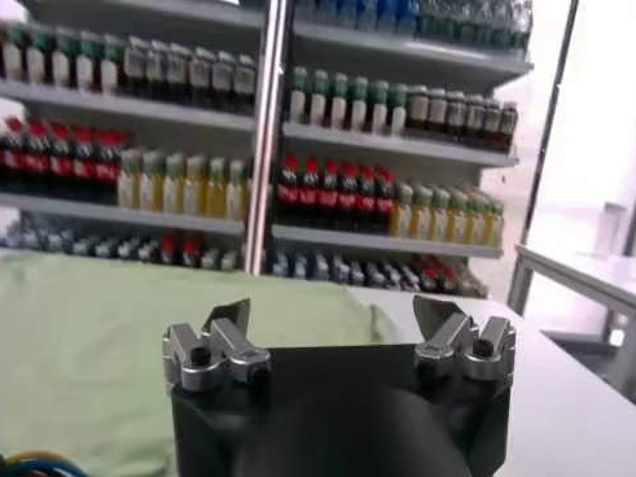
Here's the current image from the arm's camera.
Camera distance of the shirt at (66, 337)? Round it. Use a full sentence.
Relative to the camera, the shirt at (66, 337) sits at a depth of 0.5 meters.

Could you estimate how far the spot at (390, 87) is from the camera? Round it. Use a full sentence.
The camera's distance to the spot at (390, 87) comes out to 1.5 meters.

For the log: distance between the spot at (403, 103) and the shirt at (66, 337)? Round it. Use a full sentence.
The 3D distance between the spot at (403, 103) and the shirt at (66, 337) comes to 1.3 meters.

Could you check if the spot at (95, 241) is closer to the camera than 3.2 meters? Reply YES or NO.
YES.

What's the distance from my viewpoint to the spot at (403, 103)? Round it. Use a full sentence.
The spot at (403, 103) appears at a camera distance of 1.5 meters.

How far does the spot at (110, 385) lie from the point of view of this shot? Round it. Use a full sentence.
From where the picture was taken, the spot at (110, 385) is about 0.4 meters away.

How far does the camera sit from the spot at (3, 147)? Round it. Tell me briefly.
The spot at (3, 147) sits 1.4 meters from the camera.

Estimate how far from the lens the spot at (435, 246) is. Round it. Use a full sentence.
From the look of it, the spot at (435, 246) is 1.5 meters from the camera.

